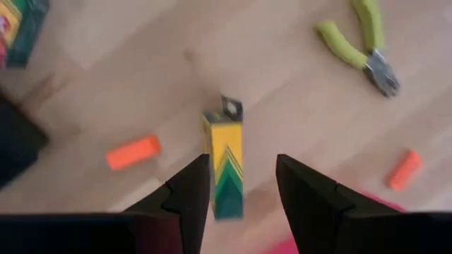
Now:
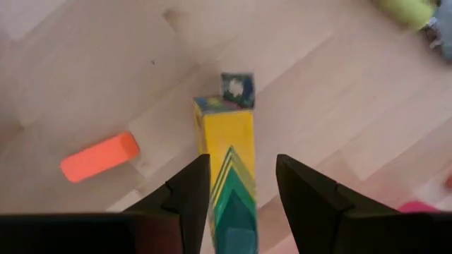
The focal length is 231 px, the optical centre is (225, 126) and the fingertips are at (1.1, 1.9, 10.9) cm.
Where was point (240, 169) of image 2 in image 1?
[233, 162]
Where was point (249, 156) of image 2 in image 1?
[239, 155]
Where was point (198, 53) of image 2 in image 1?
[206, 81]
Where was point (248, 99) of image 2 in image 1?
[239, 115]
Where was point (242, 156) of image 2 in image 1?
[234, 154]
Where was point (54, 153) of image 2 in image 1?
[100, 148]
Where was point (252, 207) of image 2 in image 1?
[241, 188]
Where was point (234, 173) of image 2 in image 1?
[230, 164]
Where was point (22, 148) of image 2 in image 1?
[79, 144]
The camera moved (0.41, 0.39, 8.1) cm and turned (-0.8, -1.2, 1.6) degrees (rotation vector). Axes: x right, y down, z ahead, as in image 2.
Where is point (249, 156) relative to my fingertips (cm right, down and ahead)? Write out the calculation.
Match in image 1: (239, 155)
Lens distortion: small
With the camera's turn undone = (239, 155) rotated by (0.8, 1.2, -1.6) degrees = (245, 151)
Parallax in y = 151 − 156 = -5 px, too small to triangulate
Depth by eye ≈ 13.5 cm
Right of the camera = (x − centre x) × depth ÷ focal length = (249 − 225) × 13.5 ÷ 231 = 1.4 cm
Down from the camera = (y − centre y) × depth ÷ focal length = (156 − 126) × 13.5 ÷ 231 = 1.8 cm
Offset = (right, down, depth) − fingertips = (1.4, 1.8, 13.5) − (1.1, 1.9, 10.9) = (0.3, -0.1, 2.6) cm
Between the fingers? no
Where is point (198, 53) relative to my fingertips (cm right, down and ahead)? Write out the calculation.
Match in image 1: (206, 81)
Lens distortion: small
With the camera's turn undone = (206, 81) rotated by (0.8, 1.2, -1.6) degrees = (210, 78)
Parallax in y = 78 − 53 = 25 px
Pixels from centre = 78 − 126 = -48 px
Depth = (focal length × move down − pixels from centre × move ahead) ÷ parallax = (231 × 0.39 − (-48) × 8.1) ÷ 25 = (90.09 − (-388.8)) ÷ 25 = 478.89 ÷ 25 = 19.2 cm
Right of the camera = (x − centre x) × depth ÷ focal length = (198 − 225) × 19.2 ÷ 231 = -2.2 cm
Down from the camera = (y − centre y) × depth ÷ focal length = (53 − 126) × 19.2 ÷ 231 = -6.1 cm
Offset = (right, down, depth) − fingertips = (-2.2, -6.1, 19.2) − (1.1, 1.9, 10.9) = (-3.3, -8.0, 8.3) cm
Between the fingers? no
